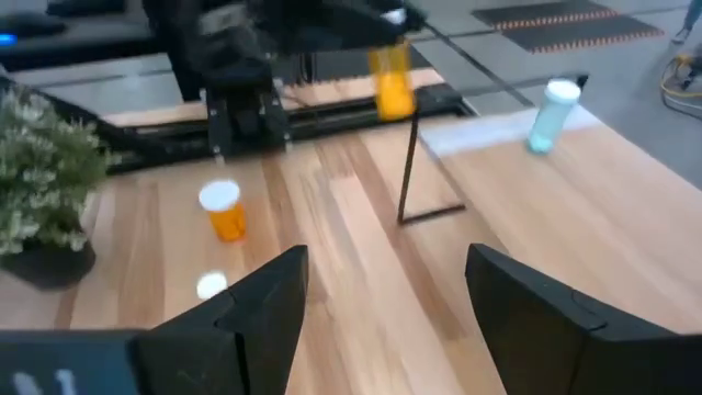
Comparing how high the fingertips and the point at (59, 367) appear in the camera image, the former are higher.
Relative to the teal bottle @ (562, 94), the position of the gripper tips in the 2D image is lower.
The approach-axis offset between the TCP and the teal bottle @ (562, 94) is 21.4 centimeters.
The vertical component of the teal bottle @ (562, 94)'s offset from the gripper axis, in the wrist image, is 3.4 centimeters up.
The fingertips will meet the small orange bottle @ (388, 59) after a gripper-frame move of 0.9 centimeters to the right, 6.0 centimeters up and 14.0 centimeters forward.
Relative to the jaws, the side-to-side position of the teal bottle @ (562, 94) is 16.2 centimeters to the right.
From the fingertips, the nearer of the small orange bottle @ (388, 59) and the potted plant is the small orange bottle.
